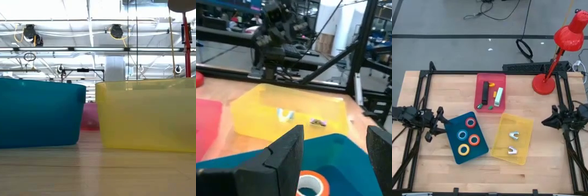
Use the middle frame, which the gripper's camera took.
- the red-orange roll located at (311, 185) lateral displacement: left: 2 cm
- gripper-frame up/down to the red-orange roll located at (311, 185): down: 17 cm
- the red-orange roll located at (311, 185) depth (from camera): 28 cm
